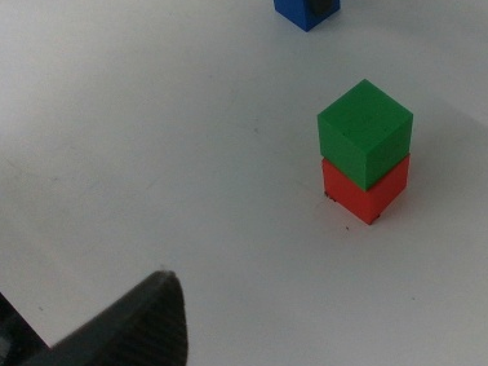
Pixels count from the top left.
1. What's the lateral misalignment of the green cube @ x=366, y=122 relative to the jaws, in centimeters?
1.6cm right.
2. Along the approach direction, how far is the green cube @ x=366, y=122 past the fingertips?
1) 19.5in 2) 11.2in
2
